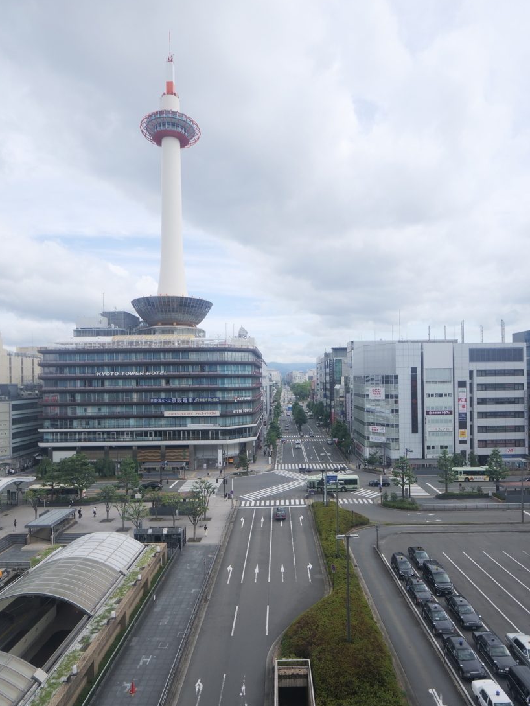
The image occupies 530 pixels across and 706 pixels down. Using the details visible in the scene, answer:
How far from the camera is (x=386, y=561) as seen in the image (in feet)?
133

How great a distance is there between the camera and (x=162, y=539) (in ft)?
151

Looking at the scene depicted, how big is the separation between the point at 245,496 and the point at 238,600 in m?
33.2

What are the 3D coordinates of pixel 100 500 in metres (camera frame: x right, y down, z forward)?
(-23.56, 21.69, 65.81)

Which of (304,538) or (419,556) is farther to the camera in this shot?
(304,538)

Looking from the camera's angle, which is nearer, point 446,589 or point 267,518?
point 446,589

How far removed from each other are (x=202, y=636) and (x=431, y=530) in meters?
30.5

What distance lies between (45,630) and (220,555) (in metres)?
15.3

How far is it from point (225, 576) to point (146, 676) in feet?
45.3

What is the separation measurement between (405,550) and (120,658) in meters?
28.4

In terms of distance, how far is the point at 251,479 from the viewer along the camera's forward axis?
77.9 m

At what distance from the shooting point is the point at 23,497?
221ft

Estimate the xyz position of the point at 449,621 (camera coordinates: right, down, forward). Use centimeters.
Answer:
(1197, 1754, 2831)

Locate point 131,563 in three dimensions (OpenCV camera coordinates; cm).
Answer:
(-1109, 1789, 3784)

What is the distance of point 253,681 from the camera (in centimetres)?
2434

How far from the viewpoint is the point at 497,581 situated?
35949 millimetres

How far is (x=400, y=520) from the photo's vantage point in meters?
53.9

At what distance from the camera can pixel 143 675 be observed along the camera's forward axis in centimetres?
2519

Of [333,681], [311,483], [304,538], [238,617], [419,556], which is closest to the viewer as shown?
[333,681]

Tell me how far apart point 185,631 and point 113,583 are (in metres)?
7.83

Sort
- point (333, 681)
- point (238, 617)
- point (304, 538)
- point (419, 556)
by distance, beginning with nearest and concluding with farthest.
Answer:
point (333, 681) < point (238, 617) < point (419, 556) < point (304, 538)

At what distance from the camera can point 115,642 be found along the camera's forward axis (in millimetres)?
28616

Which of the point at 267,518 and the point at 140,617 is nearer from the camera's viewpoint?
the point at 140,617
